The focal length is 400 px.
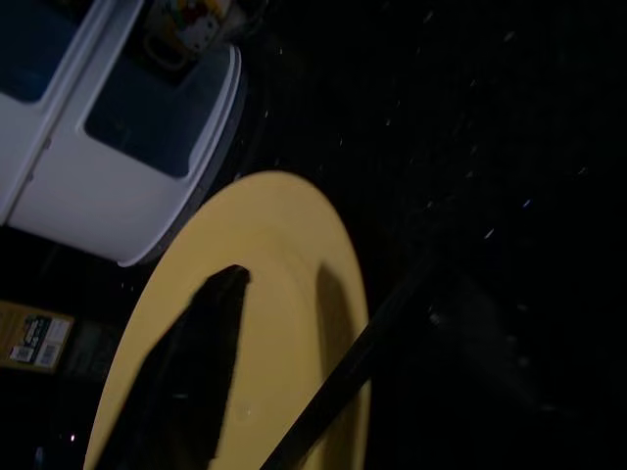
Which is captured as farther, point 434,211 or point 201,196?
point 201,196

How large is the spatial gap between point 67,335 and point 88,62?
33.3 centimetres

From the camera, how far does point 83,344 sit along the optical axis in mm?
410

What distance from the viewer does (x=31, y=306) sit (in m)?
0.44

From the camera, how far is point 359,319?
11.9 cm

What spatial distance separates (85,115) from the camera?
25.0 centimetres

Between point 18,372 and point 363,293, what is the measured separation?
460 mm

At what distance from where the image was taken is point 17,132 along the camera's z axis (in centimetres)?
24.0

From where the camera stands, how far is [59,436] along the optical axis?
1.149 ft

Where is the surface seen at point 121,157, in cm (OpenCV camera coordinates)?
(-13.2, -5.0, 26.9)

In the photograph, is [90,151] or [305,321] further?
[90,151]

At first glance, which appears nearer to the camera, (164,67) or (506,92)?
(506,92)

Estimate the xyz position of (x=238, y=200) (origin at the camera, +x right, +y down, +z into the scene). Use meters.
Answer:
(-0.042, -0.017, 0.217)

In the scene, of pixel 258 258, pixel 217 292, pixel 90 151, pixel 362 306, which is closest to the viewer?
pixel 217 292

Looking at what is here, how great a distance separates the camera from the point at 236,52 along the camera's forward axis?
13.63 inches

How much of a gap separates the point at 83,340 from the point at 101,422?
0.21 m

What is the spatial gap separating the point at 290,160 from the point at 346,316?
125mm

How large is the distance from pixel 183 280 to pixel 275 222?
93 mm

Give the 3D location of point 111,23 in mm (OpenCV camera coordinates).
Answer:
(-133, -135, 257)

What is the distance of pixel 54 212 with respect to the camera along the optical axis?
0.28 metres

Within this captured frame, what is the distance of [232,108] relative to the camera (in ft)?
1.03

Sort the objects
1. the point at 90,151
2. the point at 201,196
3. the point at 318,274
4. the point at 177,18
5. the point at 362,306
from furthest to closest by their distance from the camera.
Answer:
1. the point at 177,18
2. the point at 201,196
3. the point at 90,151
4. the point at 318,274
5. the point at 362,306

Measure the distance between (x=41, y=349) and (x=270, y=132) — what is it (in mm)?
371
